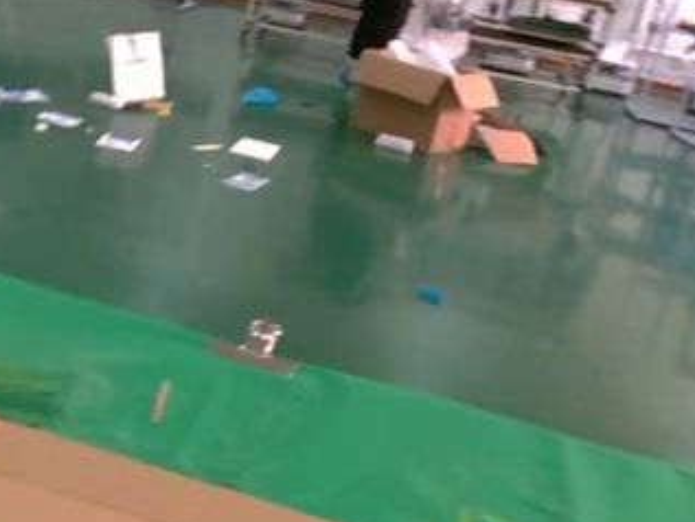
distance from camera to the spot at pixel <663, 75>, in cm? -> ~663.5 cm
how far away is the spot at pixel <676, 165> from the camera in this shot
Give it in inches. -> ~215.1 in
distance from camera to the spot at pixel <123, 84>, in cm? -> ~376.9 cm
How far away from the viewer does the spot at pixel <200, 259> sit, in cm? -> ~275.0 cm
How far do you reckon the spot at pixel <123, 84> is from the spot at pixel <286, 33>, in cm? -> ~321.0 cm
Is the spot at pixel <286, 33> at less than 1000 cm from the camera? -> yep
